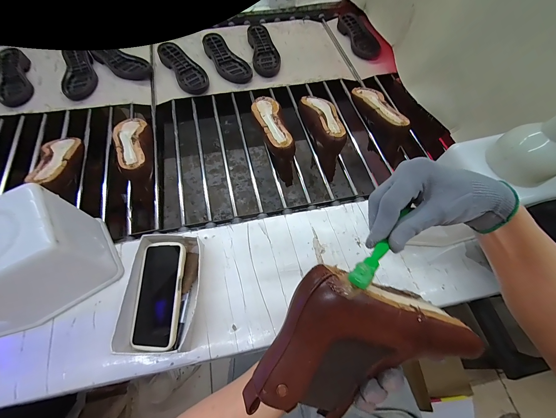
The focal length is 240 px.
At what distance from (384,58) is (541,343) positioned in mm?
851

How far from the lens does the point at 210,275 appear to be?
462 mm

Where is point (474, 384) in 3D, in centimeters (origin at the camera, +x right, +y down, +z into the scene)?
(86.4, 77.1, 107.2)

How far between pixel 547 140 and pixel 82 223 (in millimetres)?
727

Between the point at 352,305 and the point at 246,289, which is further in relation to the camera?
the point at 246,289

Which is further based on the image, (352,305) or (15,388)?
(15,388)

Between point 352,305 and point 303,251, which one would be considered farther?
point 303,251

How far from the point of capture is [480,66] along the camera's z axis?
526 millimetres

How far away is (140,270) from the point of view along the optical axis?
0.433 meters

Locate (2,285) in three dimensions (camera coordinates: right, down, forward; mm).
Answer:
(-382, 106, 338)

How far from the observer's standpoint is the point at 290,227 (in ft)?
1.671

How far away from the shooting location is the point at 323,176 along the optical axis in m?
0.625

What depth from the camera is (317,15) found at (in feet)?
3.203

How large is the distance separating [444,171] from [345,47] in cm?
86.2

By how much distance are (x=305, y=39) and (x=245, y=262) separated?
2.819ft

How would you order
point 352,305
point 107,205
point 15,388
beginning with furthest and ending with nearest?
point 107,205, point 15,388, point 352,305

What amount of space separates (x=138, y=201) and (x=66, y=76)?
21.01 inches

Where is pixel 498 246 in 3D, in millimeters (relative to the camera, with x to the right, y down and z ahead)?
(231, 39, 255)

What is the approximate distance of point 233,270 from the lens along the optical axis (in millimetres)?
471

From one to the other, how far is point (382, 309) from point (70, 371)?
1.643ft

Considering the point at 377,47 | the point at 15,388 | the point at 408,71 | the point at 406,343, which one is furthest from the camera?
the point at 377,47

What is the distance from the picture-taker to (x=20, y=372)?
39.6 centimetres

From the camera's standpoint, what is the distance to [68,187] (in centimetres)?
54.1
